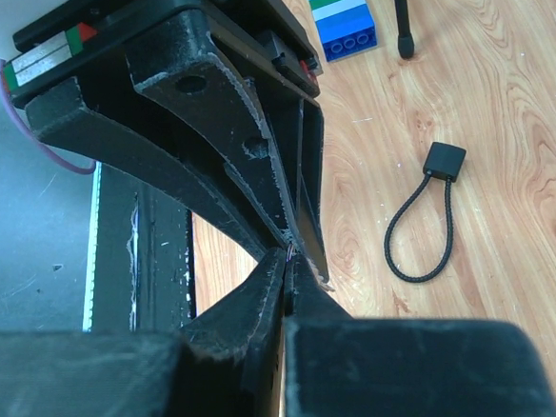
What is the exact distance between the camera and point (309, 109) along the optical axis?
0.174 meters

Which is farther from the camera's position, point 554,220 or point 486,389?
point 554,220

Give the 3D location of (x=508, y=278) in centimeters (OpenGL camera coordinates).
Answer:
(20.5, -6.2, -34.7)

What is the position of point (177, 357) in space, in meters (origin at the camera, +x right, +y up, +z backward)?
(-0.009, -0.014, -0.039)

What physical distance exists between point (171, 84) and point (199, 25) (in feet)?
0.049

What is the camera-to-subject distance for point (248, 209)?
153 millimetres

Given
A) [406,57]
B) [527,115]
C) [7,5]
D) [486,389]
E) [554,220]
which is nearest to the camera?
[486,389]

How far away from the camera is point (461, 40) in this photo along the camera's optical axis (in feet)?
1.493

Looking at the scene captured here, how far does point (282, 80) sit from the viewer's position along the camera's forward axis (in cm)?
14.0

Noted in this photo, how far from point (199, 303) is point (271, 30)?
0.341 m

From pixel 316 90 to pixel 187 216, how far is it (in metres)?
0.334

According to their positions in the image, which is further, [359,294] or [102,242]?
[102,242]

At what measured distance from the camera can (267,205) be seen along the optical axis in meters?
0.145

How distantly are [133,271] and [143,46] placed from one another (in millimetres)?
405

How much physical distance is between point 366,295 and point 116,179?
0.341 metres

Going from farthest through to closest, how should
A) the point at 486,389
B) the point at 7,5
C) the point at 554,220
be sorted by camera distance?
the point at 554,220 → the point at 7,5 → the point at 486,389

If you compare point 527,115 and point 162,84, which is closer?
point 162,84

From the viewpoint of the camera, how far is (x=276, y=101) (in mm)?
156

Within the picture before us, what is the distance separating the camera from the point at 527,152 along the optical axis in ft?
1.258

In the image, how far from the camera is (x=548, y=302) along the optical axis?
33.1cm

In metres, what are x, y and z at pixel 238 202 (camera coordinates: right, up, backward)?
(-0.014, 0.002, -0.149)

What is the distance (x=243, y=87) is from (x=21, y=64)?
0.191 feet

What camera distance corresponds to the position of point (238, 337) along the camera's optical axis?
7.3 centimetres
